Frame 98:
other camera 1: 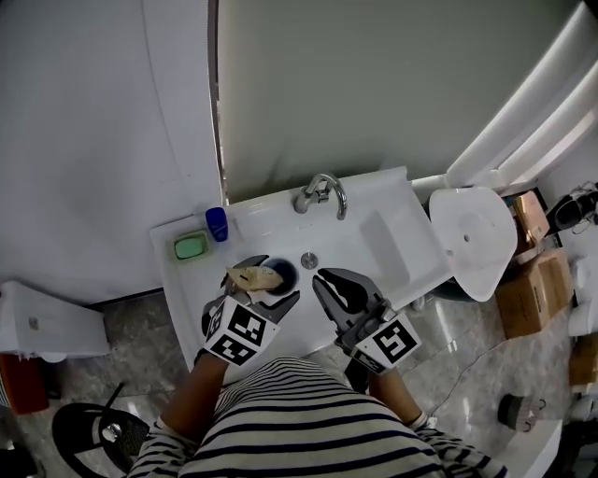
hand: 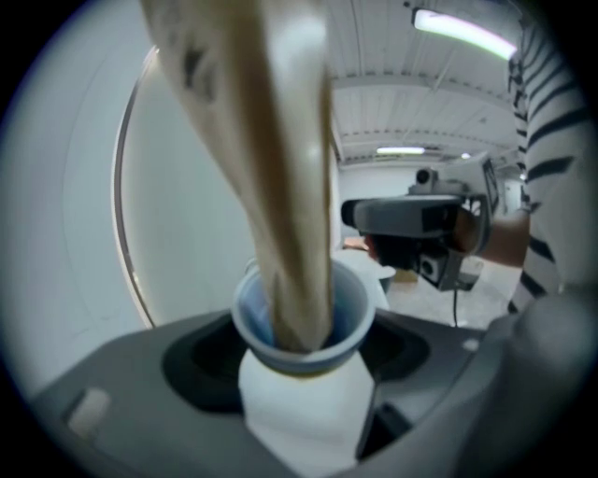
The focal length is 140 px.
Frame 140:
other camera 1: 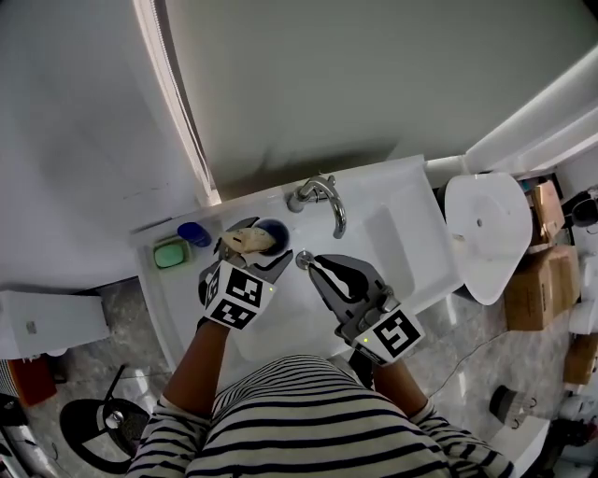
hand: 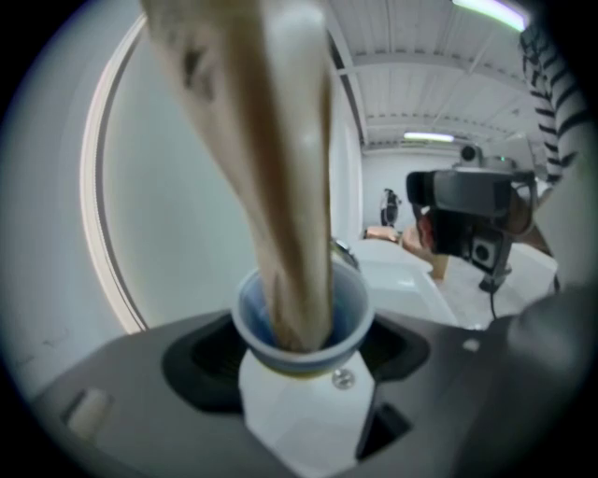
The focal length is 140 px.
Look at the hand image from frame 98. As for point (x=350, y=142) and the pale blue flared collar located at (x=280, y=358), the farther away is point (x=350, y=142).
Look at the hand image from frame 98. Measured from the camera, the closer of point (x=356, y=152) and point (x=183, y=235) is point (x=183, y=235).
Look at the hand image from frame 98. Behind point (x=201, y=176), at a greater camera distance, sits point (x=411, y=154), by 105.2 inches.
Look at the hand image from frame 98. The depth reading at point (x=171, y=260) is 13.8 inches.
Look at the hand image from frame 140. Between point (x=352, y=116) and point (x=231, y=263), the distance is 117.4 inches.
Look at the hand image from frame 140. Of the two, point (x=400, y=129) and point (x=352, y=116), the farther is point (x=400, y=129).
